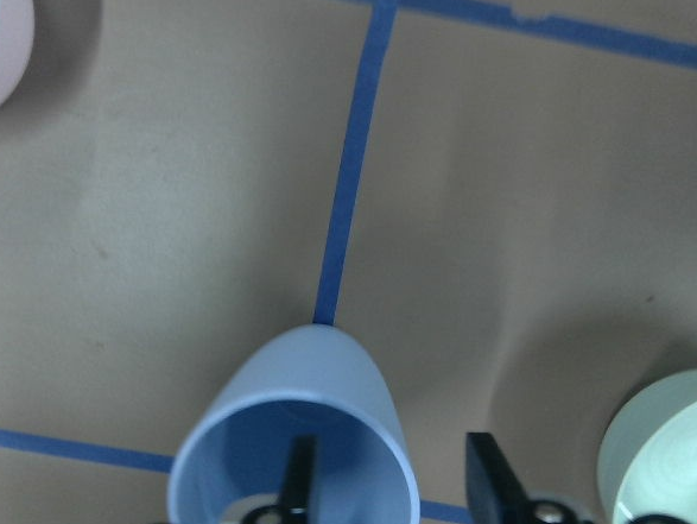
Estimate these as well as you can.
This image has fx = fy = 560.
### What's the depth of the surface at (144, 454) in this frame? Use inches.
11.1 inches

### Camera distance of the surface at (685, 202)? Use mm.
242 millimetres

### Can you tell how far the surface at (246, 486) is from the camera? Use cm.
21.7 centimetres

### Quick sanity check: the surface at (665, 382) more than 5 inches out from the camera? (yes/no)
yes

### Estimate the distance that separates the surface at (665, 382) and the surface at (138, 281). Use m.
0.253 metres

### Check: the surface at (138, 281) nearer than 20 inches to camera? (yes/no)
yes

